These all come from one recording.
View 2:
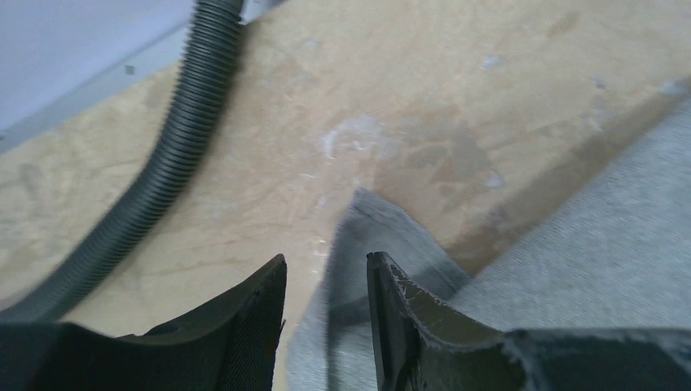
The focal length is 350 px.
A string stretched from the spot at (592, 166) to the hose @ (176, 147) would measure 20 cm.
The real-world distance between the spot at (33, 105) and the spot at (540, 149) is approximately 33 cm.
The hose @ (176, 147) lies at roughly 19 cm from the camera.
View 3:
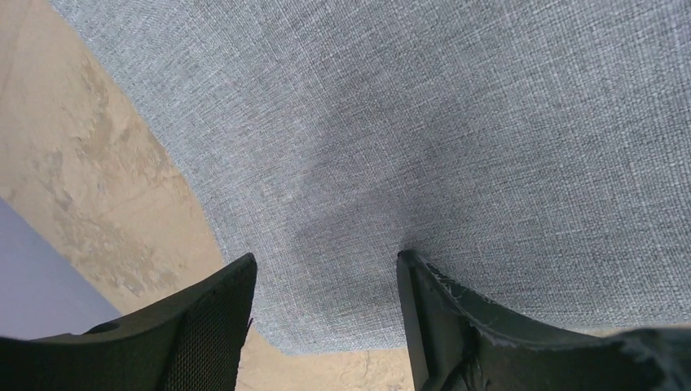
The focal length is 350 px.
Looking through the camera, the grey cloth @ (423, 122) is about 12 cm away.
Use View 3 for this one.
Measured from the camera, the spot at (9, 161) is 25 cm away.
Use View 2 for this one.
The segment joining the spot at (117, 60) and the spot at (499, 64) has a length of 23 cm.
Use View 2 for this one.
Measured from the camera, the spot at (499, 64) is 16 cm away.
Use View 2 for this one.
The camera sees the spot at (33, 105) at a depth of 25 cm.
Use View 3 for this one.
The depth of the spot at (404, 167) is 13 cm.
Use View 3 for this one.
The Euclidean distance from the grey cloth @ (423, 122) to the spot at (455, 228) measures 4 cm.
